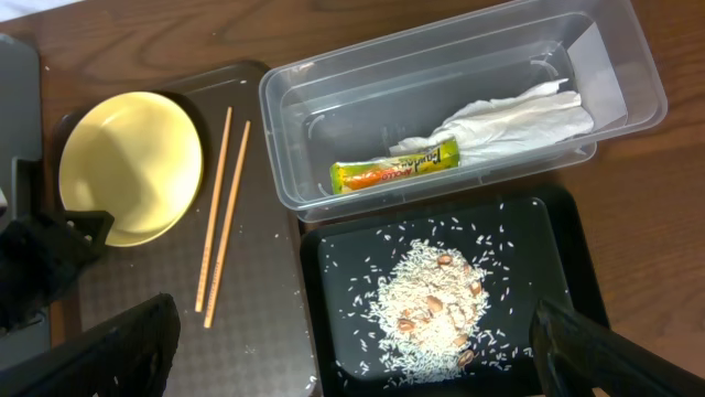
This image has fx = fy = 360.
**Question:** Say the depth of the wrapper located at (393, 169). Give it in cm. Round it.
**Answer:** Roughly 37 centimetres from the viewpoint.

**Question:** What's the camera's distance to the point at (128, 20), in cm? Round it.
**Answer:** The point at (128, 20) sits about 47 centimetres away.

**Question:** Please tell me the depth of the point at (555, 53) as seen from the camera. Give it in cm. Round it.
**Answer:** 37 centimetres from the camera.

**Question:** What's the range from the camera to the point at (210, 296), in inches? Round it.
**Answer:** Roughly 16 inches.

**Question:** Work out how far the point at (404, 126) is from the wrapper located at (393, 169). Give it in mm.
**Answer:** Close to 63 millimetres.

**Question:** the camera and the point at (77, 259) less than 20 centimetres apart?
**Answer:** No.

